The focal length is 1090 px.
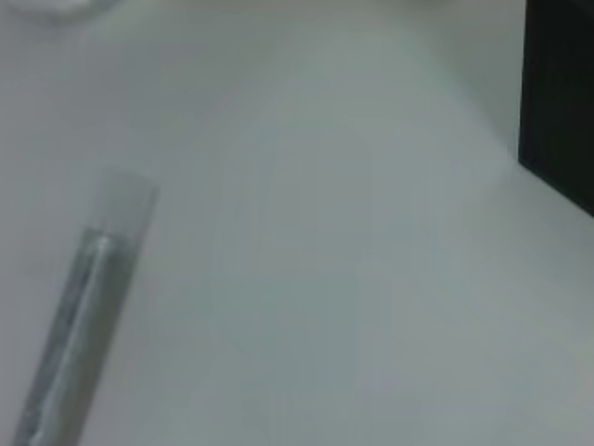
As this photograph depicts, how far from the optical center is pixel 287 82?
335 mm

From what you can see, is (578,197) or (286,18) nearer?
(578,197)

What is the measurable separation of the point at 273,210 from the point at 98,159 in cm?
5.7

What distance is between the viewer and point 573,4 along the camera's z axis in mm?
219

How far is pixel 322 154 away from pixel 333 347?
5.9 centimetres

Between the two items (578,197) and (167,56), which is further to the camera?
(167,56)

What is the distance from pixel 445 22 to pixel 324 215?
7.2cm

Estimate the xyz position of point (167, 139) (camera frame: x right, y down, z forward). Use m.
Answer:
(-0.039, -0.025, 0.335)

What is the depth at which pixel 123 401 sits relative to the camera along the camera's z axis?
0.308 meters

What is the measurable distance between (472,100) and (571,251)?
0.056m

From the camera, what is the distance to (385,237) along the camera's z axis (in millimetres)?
312

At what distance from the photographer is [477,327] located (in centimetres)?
29.7

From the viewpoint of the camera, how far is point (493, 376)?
0.292 m

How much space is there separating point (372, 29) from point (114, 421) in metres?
0.139

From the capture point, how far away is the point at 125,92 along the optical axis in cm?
34.4

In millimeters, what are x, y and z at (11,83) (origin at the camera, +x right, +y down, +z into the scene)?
(-87, -43, 352)

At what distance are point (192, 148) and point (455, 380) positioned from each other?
0.106 meters

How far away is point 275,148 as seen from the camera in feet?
1.076

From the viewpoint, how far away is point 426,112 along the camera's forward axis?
0.324 metres

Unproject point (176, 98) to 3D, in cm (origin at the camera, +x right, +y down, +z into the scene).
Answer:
(-3.7, -3.8, 34.0)

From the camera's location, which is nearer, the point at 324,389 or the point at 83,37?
the point at 324,389
